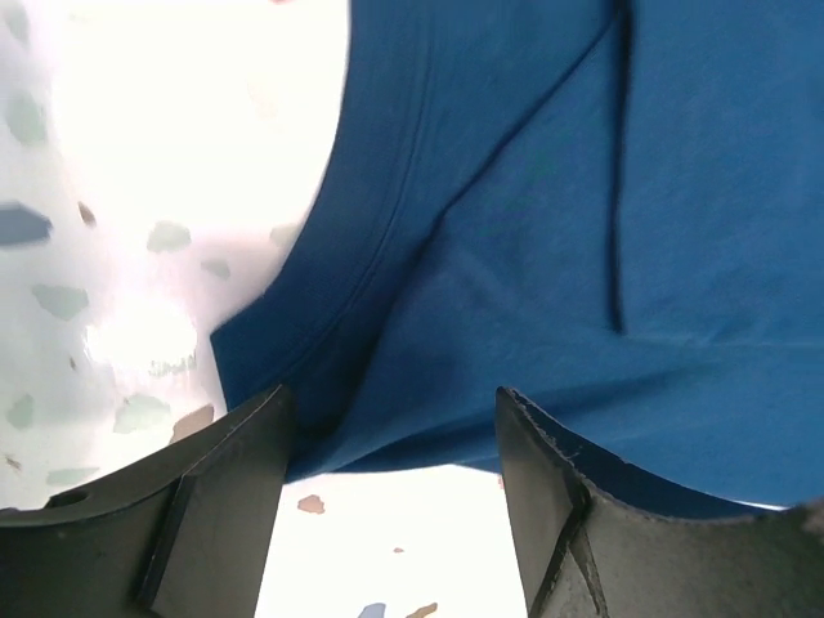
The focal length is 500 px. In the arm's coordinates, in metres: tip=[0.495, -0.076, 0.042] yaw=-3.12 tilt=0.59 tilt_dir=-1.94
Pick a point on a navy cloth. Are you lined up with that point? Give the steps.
Navy cloth: pixel (568, 213)
Where the gripper would land: (380, 370)
Error right in the image ≈ 0.063 m
Error up in the image ≈ 0.051 m
Image right, in the arm's axes = (cos(yaw), sin(yaw)) = (cos(-3.12), sin(-3.12)) = (-1.000, -0.022)
Image up, in the arm's axes = (-sin(yaw), cos(yaw)) = (0.022, -1.000)
Move = error right · image right + error up · image up = 0.063 · (-1.000, -0.022) + 0.051 · (0.022, -1.000) = (-0.062, -0.052) m
Target = tip + move = (0.495, -0.076) + (-0.062, -0.052) = (0.433, -0.128) m
Length of the move = √((-0.062)² + (-0.052)²) = 0.081 m
Lined up (within 0.02 m)? 0.081 ≥ 0.02, so no
